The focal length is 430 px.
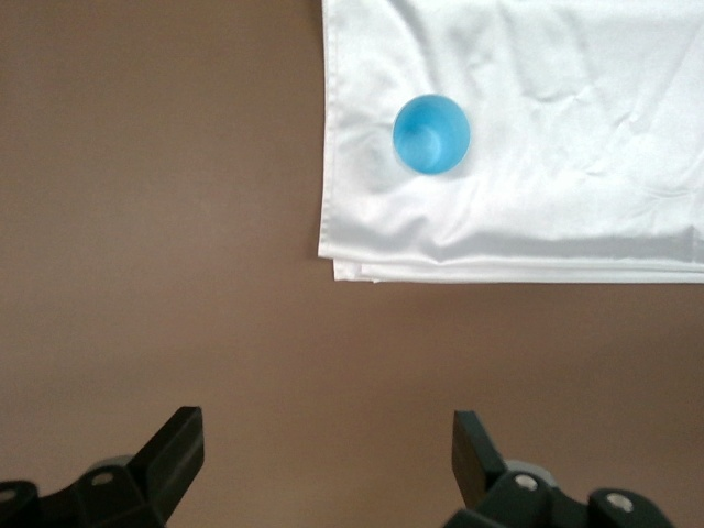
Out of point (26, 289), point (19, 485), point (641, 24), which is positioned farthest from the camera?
point (26, 289)

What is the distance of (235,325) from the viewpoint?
0.513 metres

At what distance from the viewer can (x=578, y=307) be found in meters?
0.511

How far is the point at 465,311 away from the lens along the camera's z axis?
0.511 meters

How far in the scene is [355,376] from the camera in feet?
1.706

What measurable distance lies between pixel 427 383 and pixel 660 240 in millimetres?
324

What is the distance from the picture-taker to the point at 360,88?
47.8 cm

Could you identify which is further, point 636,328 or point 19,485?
point 636,328

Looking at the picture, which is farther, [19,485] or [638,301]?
[638,301]

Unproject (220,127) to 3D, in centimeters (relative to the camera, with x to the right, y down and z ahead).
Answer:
(-15.5, -16.2, 48.6)

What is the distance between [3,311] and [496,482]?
0.610 metres

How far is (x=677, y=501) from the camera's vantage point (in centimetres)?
53.9

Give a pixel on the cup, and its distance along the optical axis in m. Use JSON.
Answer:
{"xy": [431, 135], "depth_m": 0.468}

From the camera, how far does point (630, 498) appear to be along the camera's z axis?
0.095 m

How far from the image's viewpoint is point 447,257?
1.624 ft

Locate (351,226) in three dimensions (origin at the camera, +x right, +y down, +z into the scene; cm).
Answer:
(-0.5, -4.9, 49.0)

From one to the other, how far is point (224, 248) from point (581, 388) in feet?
1.529

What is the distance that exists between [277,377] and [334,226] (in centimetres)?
19.8
